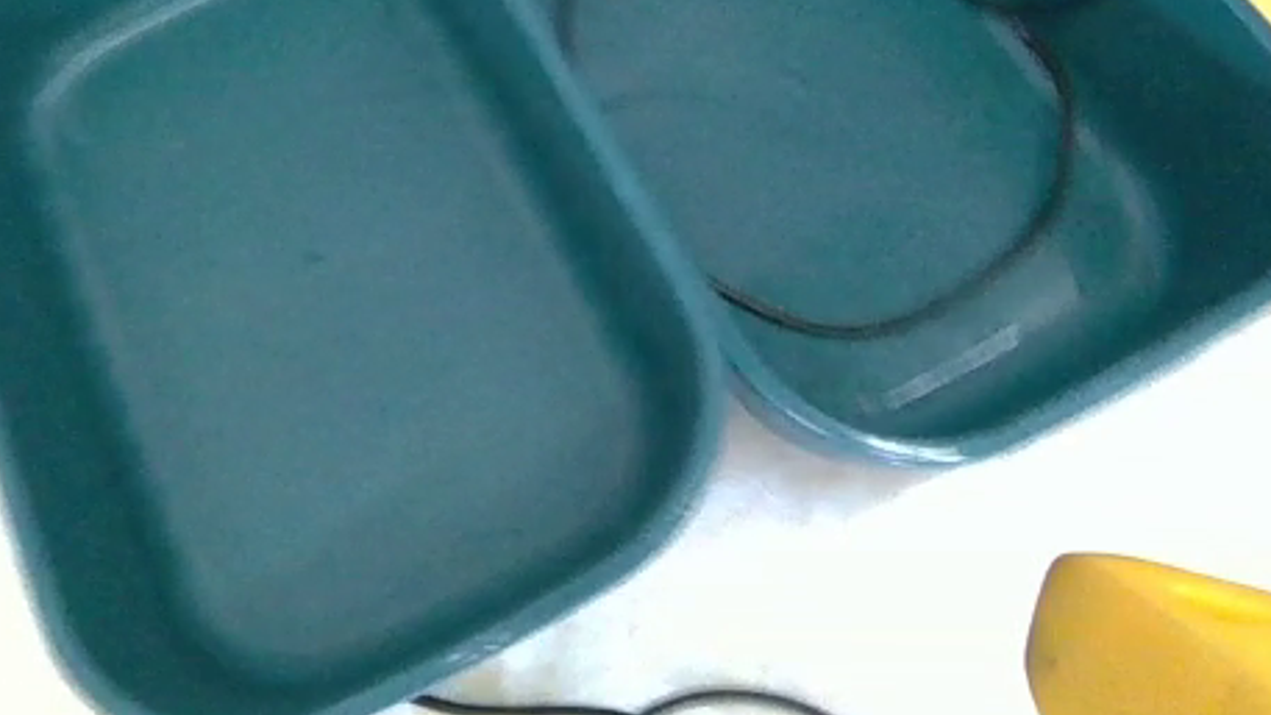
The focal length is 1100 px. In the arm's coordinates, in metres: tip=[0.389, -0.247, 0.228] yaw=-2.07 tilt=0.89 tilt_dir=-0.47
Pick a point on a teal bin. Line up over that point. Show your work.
Teal bin: pixel (974, 140)
Spot straight below the gripper: (509, 679)
Gap right in the image ~ 0.143 m
Gap up in the image ~ 0.151 m
Image right, in the arm's axes = (cos(yaw), sin(yaw)) = (cos(-2.07), sin(-2.07)) = (-0.479, -0.878)
Image up, in the arm's axes = (-sin(yaw), cos(yaw)) = (0.878, -0.479)
Move = gap right * image right + gap up * image up = 0.143 * (-0.479, -0.878) + 0.151 * (0.878, -0.479) = (0.064, -0.198) m
Goal = tip + move = (0.389, -0.247) + (0.064, -0.198) = (0.453, -0.445) m
Distance to move = sqrt(0.064**2 + (-0.198)**2) = 0.208 m
Lined up to begin with (within 0.02 m)? 0.208 >= 0.02, so no
